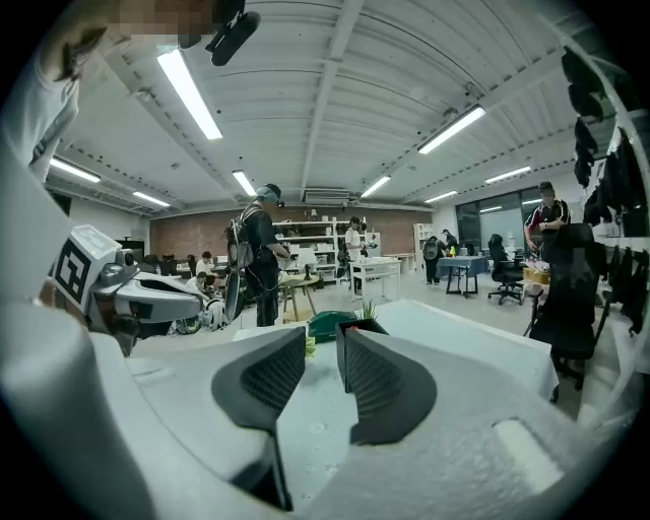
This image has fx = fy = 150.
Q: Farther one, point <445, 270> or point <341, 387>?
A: point <445, 270>
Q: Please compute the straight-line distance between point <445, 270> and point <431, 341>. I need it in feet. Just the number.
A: 10.1
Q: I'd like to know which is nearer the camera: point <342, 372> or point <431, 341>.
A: point <342, 372>
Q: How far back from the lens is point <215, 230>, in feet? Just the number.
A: 13.8
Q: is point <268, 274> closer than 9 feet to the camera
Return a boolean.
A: true
